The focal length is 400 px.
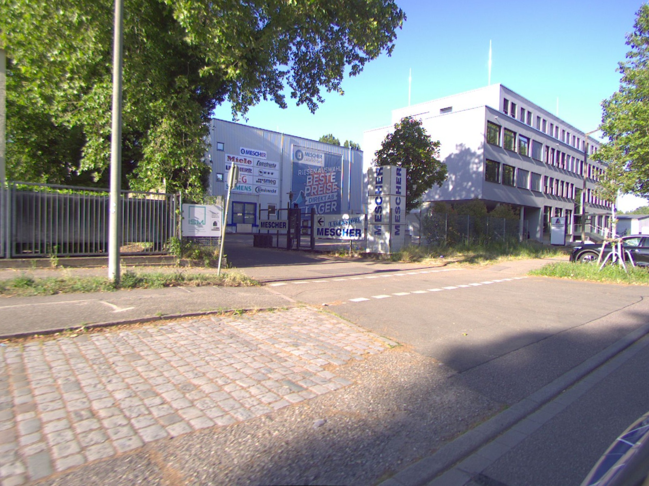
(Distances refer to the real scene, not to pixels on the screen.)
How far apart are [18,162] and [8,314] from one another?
91.8 feet

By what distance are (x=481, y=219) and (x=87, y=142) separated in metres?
23.5

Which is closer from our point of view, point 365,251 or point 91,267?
point 91,267

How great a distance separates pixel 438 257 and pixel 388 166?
4.88 metres

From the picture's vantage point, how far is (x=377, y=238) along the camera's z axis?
20324 mm

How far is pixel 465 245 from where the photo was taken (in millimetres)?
23435

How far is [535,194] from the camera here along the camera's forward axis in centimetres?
4387

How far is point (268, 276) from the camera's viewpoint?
1125 centimetres

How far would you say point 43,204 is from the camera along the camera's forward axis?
33.0 feet

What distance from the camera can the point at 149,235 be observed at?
12.0 m

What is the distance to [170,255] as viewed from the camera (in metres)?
12.2

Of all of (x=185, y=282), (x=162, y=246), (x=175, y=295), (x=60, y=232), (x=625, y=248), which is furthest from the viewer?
(x=625, y=248)

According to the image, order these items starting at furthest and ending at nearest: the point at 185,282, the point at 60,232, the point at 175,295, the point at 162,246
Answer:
1. the point at 162,246
2. the point at 60,232
3. the point at 185,282
4. the point at 175,295

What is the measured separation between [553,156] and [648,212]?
52479 mm

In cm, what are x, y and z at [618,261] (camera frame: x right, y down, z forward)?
(1096, 65, 1560)

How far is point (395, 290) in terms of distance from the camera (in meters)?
9.56

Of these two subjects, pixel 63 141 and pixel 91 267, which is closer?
pixel 91 267

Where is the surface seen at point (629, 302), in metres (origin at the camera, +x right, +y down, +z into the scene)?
(6.93, 1.30, 9.51)

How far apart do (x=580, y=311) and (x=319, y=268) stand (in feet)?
25.4

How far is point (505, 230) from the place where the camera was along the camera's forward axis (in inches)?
1121

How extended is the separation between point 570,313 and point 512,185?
35685 mm

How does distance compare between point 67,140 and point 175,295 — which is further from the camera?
point 67,140

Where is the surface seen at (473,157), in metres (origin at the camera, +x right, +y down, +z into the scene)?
(13.33, -7.43, 36.82)
